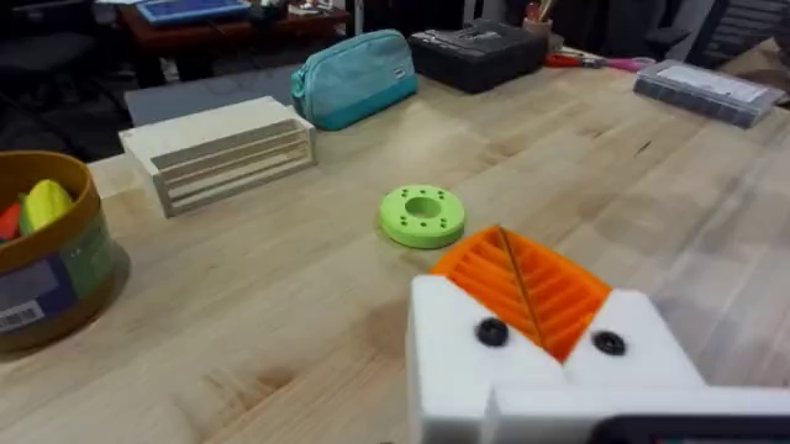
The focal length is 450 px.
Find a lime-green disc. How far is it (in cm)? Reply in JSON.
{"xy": [421, 211], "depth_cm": 47.9}
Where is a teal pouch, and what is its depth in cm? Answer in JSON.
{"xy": [354, 78], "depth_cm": 63.9}
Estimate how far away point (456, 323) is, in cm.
14.0
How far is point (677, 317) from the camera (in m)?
0.384
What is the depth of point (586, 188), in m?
0.540
